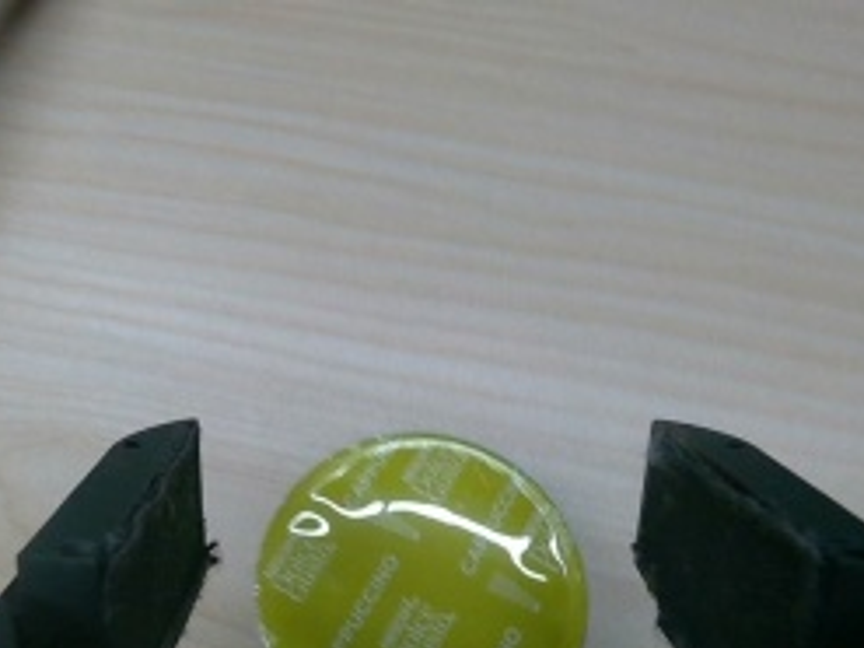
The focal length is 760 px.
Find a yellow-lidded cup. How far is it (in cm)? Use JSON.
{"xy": [421, 565], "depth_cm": 12.0}
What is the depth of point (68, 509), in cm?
7.6
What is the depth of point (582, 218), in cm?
19.8
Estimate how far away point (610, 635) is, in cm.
15.2
